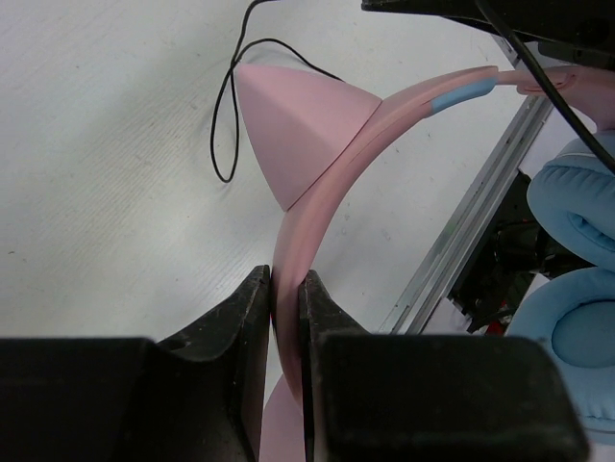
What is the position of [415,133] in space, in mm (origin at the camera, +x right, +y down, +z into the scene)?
(131, -115, 429)

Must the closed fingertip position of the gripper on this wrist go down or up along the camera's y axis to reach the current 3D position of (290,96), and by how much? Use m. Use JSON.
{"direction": "up", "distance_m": 0.062}

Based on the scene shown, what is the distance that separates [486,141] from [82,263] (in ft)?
1.538

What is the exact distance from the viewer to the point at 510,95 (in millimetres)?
498

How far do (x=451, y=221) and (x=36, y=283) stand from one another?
1.363ft

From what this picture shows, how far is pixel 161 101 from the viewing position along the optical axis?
0.319 metres

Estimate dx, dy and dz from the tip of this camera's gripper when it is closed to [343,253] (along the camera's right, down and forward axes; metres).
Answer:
(0.049, 0.003, 0.236)

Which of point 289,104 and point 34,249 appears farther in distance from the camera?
point 34,249

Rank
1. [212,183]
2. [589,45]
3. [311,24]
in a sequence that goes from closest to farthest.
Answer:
[589,45] < [212,183] < [311,24]

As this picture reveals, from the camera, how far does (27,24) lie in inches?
11.08

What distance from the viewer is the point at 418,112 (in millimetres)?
119

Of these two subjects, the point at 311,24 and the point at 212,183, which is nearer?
the point at 212,183

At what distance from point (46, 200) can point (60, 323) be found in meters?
0.094

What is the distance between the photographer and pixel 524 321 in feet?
0.586

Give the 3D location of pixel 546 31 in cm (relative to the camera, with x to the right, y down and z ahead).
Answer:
(7.6, -6.2, 11.5)

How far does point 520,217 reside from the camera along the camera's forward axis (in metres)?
0.482

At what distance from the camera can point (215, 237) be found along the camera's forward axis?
0.334 metres

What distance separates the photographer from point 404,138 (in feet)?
1.384

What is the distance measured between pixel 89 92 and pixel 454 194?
389 mm

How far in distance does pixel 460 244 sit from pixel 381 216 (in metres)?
0.118

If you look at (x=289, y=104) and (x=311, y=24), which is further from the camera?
(x=311, y=24)

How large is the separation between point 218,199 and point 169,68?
0.119 m

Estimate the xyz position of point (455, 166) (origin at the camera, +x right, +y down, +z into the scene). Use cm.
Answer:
(18.8, -8.3, 45.3)

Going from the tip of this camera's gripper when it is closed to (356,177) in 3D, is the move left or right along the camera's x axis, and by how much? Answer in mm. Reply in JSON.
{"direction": "right", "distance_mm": 24}

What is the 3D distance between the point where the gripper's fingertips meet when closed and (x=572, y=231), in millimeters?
124

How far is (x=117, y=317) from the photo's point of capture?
30.0 cm

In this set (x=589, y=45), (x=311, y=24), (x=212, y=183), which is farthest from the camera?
(x=311, y=24)
